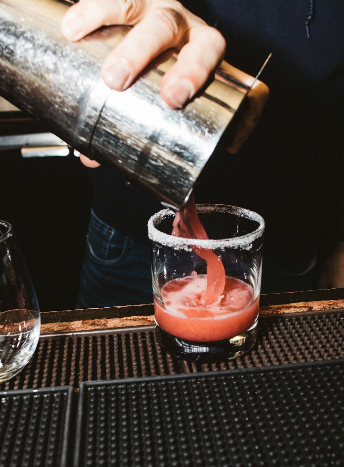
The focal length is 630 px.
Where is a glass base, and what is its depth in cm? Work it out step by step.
Location: (207, 347)
Opposite edges: (161, 346), (252, 345)
Apparent span = √((252 − 161)² + (346 − 345)²) = 91 px
Actual span ≈ 6.9 cm
Depth = focal length × actual span / apparent span = 630 × 6.9 / 91 = 47.8 cm
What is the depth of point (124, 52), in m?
0.42
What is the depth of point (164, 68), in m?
0.44
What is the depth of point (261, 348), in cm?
49.2
